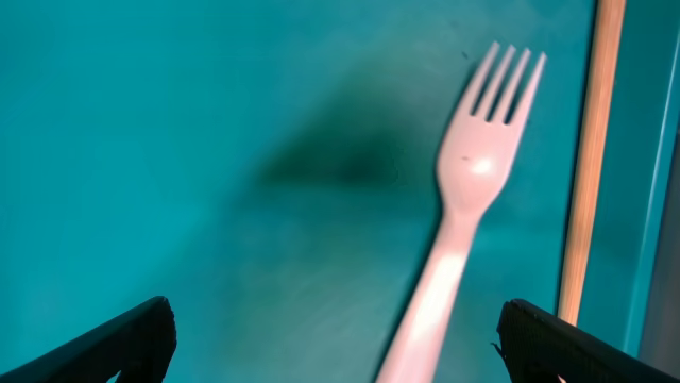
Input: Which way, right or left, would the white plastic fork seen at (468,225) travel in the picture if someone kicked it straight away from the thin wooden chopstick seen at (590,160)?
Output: left
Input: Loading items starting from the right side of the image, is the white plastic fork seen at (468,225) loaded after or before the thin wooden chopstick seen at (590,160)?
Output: after
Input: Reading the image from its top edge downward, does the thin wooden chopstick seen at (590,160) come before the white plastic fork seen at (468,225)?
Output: yes
